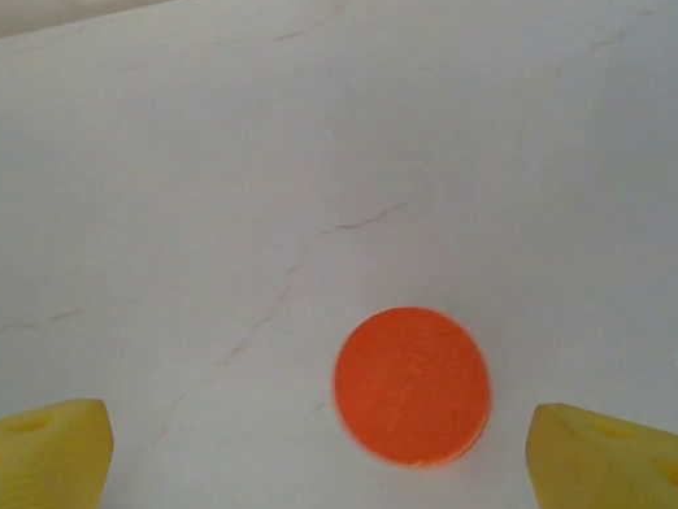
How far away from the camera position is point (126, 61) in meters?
0.42

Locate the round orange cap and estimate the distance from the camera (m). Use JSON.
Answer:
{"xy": [413, 388], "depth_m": 0.165}

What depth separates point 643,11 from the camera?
320mm

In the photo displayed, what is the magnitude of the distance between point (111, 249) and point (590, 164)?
312 mm

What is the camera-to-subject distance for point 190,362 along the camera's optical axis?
0.31 meters

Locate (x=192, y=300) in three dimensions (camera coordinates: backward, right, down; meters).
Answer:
(-0.322, -0.093, 0.029)

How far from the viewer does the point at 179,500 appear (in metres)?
0.28

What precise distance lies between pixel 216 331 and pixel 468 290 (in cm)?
15.1

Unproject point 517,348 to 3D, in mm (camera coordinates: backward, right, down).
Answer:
(-267, 91, 48)

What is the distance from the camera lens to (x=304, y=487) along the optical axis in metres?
0.27

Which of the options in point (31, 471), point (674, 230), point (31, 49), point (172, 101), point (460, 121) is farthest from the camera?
point (31, 49)

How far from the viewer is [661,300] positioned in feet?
0.85

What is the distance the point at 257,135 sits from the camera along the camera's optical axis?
0.36m

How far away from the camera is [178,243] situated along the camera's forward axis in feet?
1.12

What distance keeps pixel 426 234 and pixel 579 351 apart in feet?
0.33

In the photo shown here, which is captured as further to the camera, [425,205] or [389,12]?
[389,12]

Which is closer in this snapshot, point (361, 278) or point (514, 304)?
point (514, 304)

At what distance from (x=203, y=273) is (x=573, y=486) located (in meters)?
0.28
